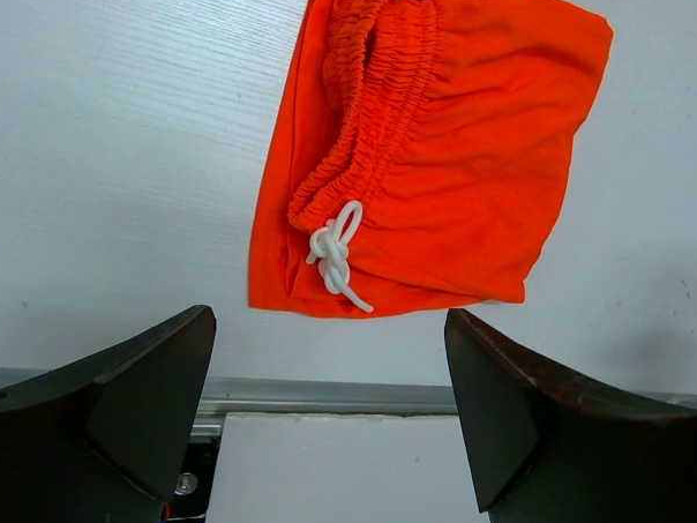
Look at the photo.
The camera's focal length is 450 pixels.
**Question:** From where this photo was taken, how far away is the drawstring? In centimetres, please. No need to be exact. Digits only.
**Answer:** 31

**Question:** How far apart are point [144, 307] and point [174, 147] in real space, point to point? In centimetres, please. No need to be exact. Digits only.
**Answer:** 12

